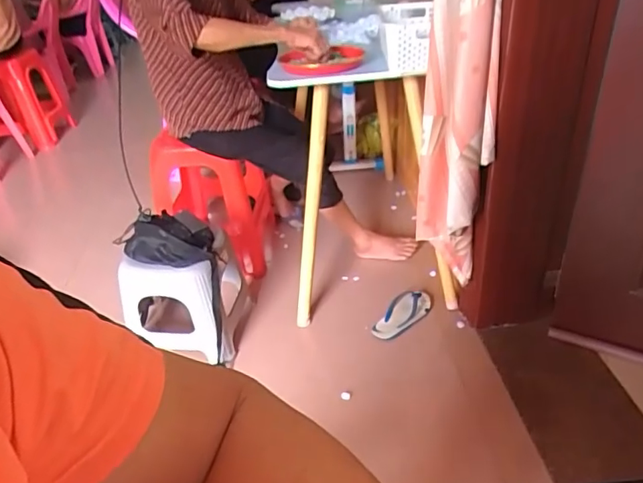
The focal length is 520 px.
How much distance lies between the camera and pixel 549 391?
1.33 meters

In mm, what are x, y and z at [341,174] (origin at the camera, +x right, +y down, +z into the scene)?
(91, -311, 2391)

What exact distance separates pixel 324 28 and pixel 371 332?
939mm

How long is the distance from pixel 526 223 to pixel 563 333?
323mm

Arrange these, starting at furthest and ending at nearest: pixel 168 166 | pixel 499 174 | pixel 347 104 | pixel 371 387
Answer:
pixel 347 104 > pixel 168 166 > pixel 371 387 > pixel 499 174

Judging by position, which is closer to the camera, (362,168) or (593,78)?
(593,78)

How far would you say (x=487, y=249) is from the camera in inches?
57.22

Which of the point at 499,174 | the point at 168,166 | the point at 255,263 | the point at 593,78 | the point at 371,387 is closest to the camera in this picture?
the point at 593,78

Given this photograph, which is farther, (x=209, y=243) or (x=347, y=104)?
(x=347, y=104)

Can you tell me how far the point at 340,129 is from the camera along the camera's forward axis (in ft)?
8.04

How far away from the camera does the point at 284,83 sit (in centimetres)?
121.8

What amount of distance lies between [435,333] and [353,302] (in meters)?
0.29

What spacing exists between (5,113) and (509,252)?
7.757 ft

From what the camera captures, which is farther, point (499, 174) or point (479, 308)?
point (479, 308)

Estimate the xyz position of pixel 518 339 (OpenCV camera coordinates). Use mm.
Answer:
(549, 273, 1443)

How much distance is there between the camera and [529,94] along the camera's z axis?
3.852 ft

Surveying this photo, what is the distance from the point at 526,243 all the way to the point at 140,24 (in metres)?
1.19

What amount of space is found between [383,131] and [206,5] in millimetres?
1268

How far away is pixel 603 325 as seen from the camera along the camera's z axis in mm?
1413

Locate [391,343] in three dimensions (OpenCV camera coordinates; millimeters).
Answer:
(206, 301, 1527)

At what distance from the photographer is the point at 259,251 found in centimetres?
181.4

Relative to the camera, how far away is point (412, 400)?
1.42 m

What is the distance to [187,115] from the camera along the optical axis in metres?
1.48
